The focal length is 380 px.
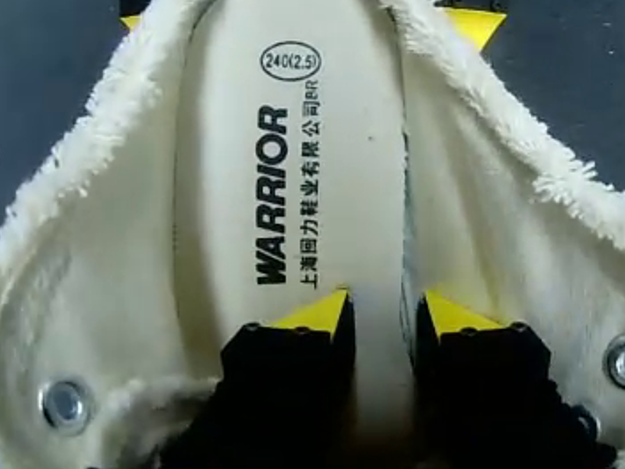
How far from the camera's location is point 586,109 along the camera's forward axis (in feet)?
0.352

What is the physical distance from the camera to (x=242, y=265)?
4.20 inches

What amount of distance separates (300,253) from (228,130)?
4.0 centimetres

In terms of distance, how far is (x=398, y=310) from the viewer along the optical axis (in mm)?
107

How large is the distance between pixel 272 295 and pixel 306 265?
1.3 centimetres

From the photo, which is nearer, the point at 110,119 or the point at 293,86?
the point at 110,119

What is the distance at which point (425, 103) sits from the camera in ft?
0.286

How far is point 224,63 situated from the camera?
9.8cm

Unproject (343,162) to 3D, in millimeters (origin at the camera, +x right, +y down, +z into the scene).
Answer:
(8, -20, 101)

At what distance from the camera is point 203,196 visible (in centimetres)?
10.4

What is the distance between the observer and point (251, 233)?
0.348 ft

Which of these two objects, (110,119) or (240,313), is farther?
(240,313)

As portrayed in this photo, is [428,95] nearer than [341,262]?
Yes

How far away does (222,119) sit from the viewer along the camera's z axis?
0.101 m

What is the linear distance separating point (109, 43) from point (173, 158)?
0.081 metres

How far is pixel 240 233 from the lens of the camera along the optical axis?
0.348 ft

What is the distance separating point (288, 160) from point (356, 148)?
1.9 cm

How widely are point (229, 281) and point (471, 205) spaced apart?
6.9cm

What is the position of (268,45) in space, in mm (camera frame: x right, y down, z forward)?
(-14, -52, 97)

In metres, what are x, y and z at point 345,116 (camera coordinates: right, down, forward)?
(0.009, -0.032, 0.099)
